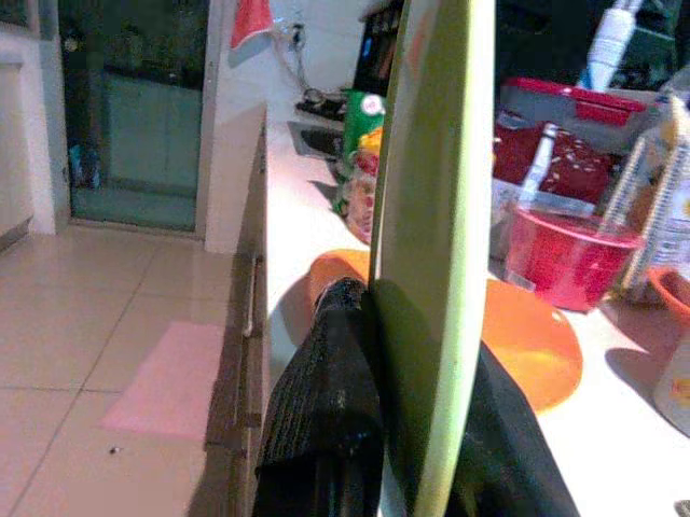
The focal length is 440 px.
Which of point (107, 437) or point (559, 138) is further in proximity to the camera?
point (107, 437)

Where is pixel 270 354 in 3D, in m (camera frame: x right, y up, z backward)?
(-0.051, -0.063, -0.287)

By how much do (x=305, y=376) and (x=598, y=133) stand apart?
60.2 cm

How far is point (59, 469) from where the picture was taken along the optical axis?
3.225 ft

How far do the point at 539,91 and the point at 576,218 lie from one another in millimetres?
184

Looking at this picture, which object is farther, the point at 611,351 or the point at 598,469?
the point at 611,351

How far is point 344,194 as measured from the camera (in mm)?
573

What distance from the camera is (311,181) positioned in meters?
0.732

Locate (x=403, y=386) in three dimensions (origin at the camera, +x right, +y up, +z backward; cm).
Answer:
(0.9, -2.0, -6.8)

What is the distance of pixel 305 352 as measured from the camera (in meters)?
0.072

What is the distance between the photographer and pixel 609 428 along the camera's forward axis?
0.917ft

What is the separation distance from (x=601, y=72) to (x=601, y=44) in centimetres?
3.8

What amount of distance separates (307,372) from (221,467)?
1.136 m

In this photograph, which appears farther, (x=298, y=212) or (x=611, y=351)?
(x=298, y=212)

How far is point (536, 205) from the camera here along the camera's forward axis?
50.1cm

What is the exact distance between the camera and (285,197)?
24.20 inches

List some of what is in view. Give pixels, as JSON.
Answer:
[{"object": "plate", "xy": [431, 215]}]

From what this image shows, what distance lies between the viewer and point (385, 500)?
6.6 cm
